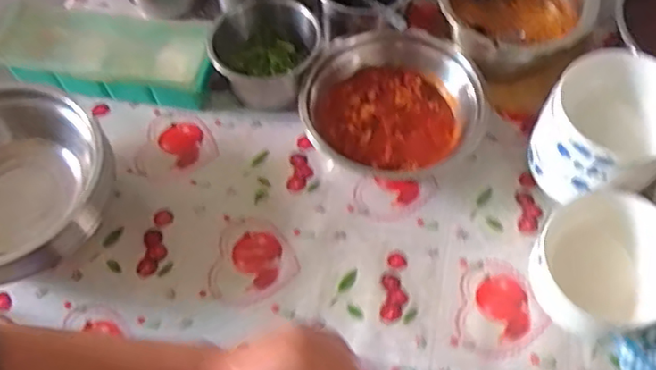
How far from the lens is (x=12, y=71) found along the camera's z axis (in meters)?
0.816

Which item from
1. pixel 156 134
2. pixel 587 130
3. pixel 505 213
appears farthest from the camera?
pixel 156 134

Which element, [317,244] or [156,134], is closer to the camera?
[317,244]

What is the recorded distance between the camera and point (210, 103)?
2.809ft

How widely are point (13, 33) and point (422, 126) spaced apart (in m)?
0.593

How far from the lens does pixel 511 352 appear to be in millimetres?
663

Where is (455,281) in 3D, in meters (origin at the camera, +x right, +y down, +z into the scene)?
(0.156, 0.118, 0.713)

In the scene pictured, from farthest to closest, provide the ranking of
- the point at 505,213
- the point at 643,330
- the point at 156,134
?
the point at 156,134 → the point at 505,213 → the point at 643,330

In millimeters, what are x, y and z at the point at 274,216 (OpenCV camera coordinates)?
(-69, 41, 757)

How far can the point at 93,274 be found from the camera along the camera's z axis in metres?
0.735

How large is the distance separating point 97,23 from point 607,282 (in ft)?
2.553

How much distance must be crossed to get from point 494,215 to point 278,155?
29.8 centimetres

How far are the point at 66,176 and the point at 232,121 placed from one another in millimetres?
228

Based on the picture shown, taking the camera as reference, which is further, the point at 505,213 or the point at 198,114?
the point at 198,114

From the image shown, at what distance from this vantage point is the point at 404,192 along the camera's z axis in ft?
2.519

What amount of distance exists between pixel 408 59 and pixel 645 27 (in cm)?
32.3

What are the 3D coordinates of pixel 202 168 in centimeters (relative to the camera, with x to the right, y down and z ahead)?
(-16.9, -2.2, 79.5)

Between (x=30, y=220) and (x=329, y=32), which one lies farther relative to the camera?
(x=329, y=32)

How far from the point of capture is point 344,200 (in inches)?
30.22

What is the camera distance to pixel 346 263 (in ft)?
2.377

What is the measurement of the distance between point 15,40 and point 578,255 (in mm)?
810

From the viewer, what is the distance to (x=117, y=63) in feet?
2.615

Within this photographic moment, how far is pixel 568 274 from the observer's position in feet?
2.341
